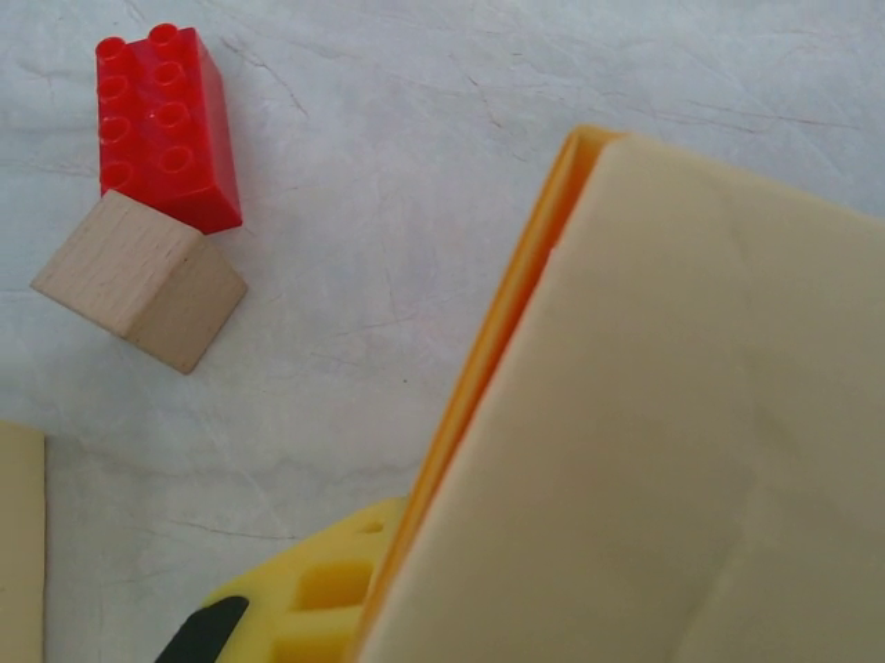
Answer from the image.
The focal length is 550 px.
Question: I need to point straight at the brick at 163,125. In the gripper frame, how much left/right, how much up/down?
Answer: To center the brick at 163,125 on the tool axis, the gripper moves 2.9 inches left and 2.3 inches up.

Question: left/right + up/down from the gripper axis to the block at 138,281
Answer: To center the block at 138,281 on the tool axis, the gripper moves 2.7 inches left and 1.2 inches up.

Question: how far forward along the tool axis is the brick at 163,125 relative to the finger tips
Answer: In the pointing direction, the distance still to close between the jaws and the brick at 163,125 is 3.5 inches.

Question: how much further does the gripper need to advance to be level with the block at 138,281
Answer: Measured along the approach axis, the fingertips are short of the block at 138,281 by 1.9 inches.

